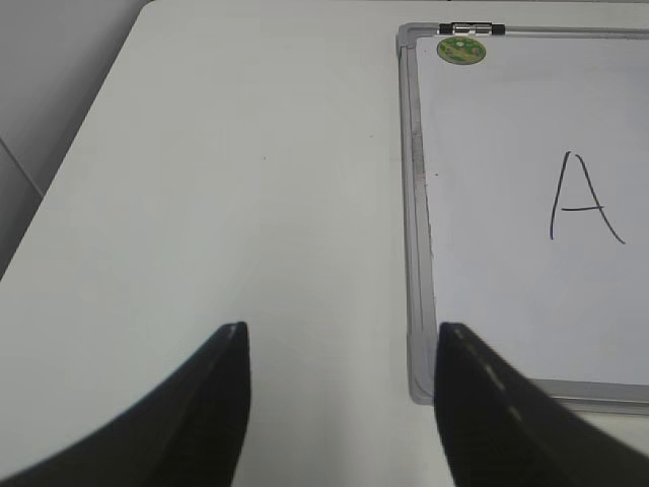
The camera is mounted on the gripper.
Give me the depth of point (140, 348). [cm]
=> around 36.9 cm
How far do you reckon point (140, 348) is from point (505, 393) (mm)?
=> around 334 mm
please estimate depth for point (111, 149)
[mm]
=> around 499 mm
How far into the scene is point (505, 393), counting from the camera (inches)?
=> around 3.4 in
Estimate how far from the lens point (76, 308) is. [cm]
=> around 39.0 cm
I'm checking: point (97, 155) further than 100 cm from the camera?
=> no
